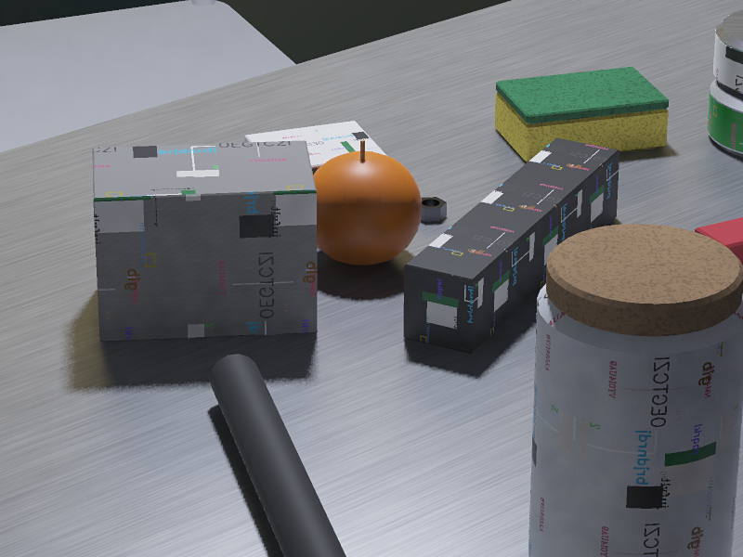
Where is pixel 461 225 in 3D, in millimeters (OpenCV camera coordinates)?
(48, -28, 1384)

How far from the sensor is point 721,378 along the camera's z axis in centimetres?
108.0

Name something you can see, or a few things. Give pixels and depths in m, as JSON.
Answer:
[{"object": "jar", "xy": [637, 395], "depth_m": 1.070}, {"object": "box", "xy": [507, 245], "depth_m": 1.361}]

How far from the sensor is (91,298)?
1.40m

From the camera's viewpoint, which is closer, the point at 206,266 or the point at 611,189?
the point at 206,266

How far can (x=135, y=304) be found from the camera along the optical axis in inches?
52.97

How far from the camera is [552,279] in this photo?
1085mm

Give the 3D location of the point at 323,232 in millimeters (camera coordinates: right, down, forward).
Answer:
(-26, -25, 1413)

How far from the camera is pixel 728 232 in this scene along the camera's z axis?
1.44 meters

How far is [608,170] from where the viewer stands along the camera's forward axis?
4.820ft

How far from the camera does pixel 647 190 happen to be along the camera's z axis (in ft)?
5.03

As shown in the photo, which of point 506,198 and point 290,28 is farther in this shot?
point 290,28

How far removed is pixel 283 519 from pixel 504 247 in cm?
26.4

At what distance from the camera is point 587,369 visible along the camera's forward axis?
1074 millimetres

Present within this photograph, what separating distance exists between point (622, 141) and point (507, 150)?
2.76 inches

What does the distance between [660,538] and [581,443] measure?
5.5cm

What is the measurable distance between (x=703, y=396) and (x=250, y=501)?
24.0 cm

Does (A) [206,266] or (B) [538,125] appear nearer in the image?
(A) [206,266]
